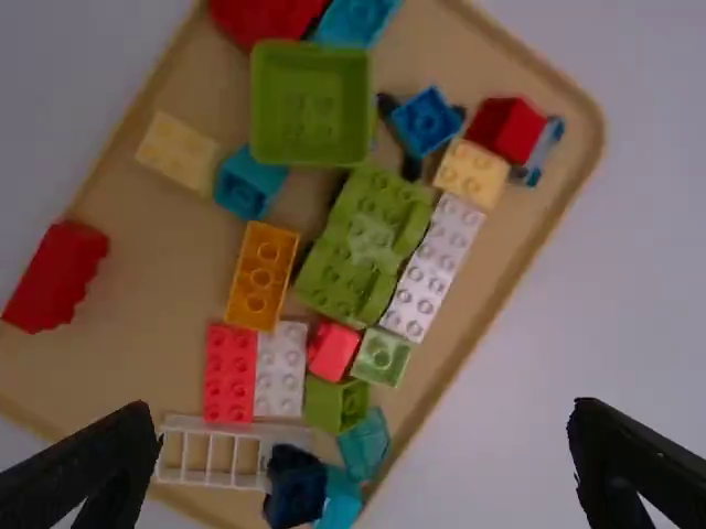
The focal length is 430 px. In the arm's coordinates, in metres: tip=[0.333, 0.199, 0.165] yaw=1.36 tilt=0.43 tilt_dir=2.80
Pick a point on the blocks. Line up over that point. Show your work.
Blocks: pixel (366, 248)
Going straight down, the gripper lands at: (348, 315)
Gap right in the picture ≈ 0.012 m
Gap up in the picture ≈ 0.041 m
Picture right, in the arm's axes = (cos(yaw), sin(yaw)) = (cos(1.36), sin(1.36)) = (0.209, 0.978)
Picture up, in the arm's axes = (-sin(yaw), cos(yaw)) = (-0.978, 0.209)
Move = gap right · picture right + gap up · picture up = 0.012 · (0.209, 0.978) + 0.041 · (-0.978, 0.209) = (-0.038, 0.020) m
New position = tip + move = (0.333, 0.199) + (-0.038, 0.020) = (0.295, 0.219) m
Distance to move = √((-0.038)² + 0.020²) = 0.043 m
Already lined up (within 0.02 m)? 0.043 ≥ 0.02, so no
